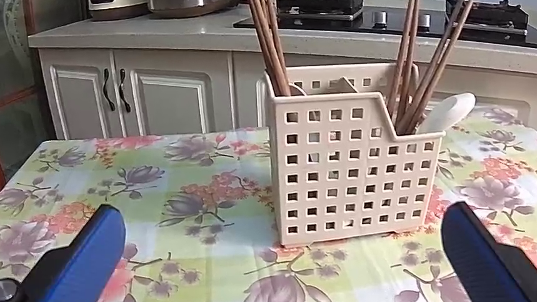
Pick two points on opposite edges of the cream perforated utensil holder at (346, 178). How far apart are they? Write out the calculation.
True span: about 16.1 cm
Edge pixels: (351, 64), (363, 235)
Span in pixels = sqrt((363 - 351)^2 + (235 - 64)^2) = 171 px
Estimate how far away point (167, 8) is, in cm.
113.5
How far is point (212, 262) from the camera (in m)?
0.319
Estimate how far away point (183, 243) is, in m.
0.343
